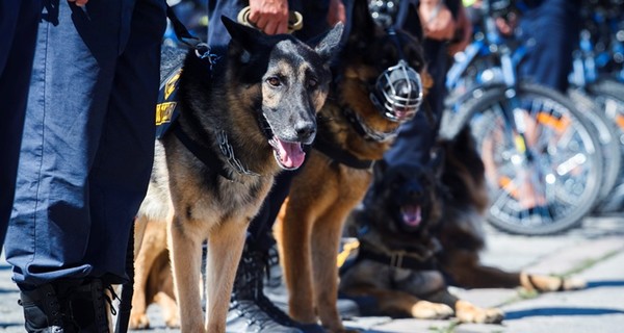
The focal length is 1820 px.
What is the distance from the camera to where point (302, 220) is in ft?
25.3

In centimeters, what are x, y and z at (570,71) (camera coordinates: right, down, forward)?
(211, -78, 1485)

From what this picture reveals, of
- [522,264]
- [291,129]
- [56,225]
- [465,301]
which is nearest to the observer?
[56,225]

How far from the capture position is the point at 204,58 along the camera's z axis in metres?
6.49

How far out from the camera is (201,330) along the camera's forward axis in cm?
602

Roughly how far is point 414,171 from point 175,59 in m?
2.89

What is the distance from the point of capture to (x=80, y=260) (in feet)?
16.4

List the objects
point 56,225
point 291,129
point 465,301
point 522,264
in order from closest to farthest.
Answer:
point 56,225 < point 291,129 < point 465,301 < point 522,264

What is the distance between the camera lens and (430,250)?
30.9 feet

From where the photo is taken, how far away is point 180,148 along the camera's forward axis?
20.2 feet

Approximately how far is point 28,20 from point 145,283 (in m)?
2.97

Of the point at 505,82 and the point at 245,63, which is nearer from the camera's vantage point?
the point at 245,63

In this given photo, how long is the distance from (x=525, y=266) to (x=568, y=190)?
228cm

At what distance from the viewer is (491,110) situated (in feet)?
43.8

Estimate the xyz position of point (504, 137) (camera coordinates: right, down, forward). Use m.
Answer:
(1.44, -0.21, 13.55)

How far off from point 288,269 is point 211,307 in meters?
1.44

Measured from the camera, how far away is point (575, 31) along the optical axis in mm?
14905

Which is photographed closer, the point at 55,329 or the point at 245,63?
the point at 55,329

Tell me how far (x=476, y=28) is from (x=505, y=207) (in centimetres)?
191

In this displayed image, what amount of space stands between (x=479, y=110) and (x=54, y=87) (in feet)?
27.7

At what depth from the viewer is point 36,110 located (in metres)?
4.98

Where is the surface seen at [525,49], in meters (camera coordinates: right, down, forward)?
(1.70, -0.93, 14.47)

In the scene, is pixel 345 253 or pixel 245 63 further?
pixel 345 253
